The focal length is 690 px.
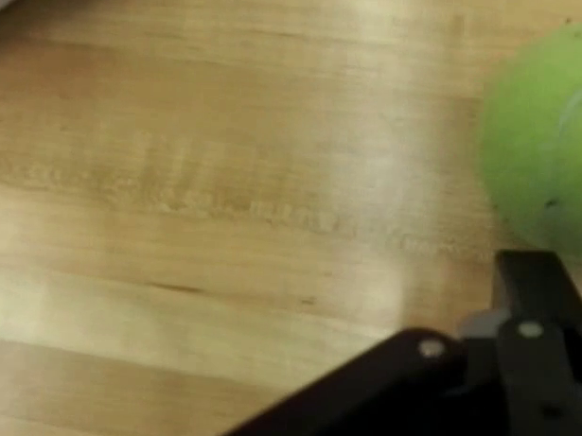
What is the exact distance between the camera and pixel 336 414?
9.9 centimetres

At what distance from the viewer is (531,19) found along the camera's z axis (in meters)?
0.213

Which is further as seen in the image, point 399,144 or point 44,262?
point 44,262

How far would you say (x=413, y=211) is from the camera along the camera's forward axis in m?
0.222

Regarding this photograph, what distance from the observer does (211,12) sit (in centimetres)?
24.2

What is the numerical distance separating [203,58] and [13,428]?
5.64 inches

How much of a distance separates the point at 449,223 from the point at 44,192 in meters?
0.140

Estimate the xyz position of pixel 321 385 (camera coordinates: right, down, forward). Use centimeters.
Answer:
(0.5, 2.6, 10.8)

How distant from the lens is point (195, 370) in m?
0.240

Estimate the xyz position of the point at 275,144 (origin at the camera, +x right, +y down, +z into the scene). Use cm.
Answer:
(-0.4, -2.5, 23.5)

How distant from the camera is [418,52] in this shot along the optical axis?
0.223 meters

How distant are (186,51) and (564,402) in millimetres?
188

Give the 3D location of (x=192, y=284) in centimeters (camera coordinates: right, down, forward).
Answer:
(-3.2, 2.2, 24.1)

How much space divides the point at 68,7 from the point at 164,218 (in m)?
0.081

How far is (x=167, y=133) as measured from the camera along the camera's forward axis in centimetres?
24.5

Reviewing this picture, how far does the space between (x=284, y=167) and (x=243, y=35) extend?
0.153 feet

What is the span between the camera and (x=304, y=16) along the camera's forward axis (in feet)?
0.766

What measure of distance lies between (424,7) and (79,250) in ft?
0.467

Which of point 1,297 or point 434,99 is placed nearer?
point 434,99

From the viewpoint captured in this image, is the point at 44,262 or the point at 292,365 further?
the point at 44,262

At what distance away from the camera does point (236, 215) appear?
0.238 meters
